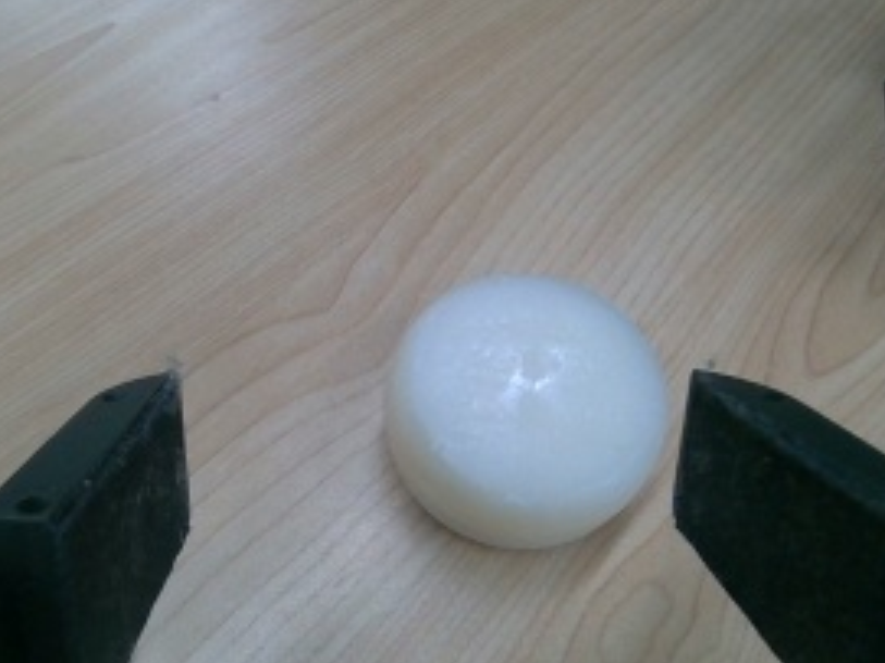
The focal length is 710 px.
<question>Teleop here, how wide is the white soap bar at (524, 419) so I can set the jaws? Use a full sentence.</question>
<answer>To fit around the white soap bar at (524, 419), the fingers should spread 0.064 m.</answer>
